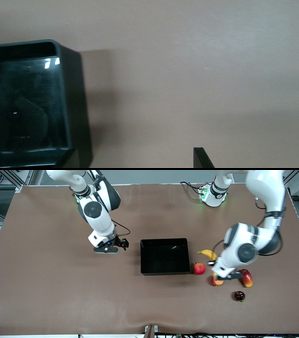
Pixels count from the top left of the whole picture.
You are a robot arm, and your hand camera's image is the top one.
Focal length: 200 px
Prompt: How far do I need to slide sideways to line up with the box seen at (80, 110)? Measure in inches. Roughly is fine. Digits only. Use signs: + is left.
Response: 4

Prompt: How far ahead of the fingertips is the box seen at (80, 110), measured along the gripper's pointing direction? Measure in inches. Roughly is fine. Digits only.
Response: 6

